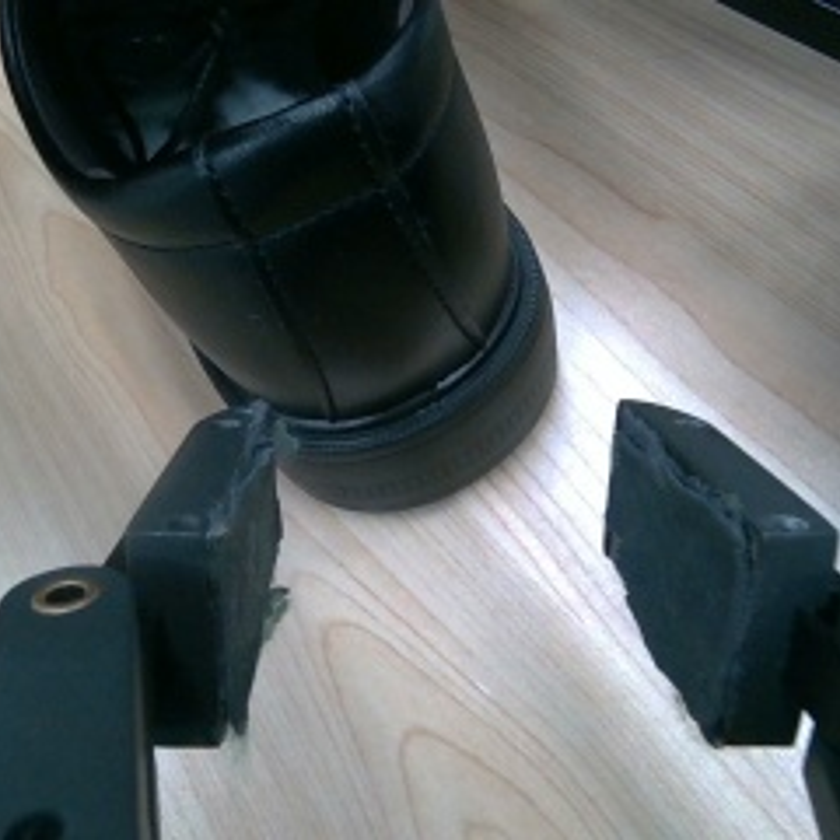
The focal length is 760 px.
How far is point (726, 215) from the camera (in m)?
0.192
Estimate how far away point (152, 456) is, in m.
0.207
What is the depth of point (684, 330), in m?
0.183
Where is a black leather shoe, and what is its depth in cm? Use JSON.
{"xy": [257, 138], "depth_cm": 10.3}
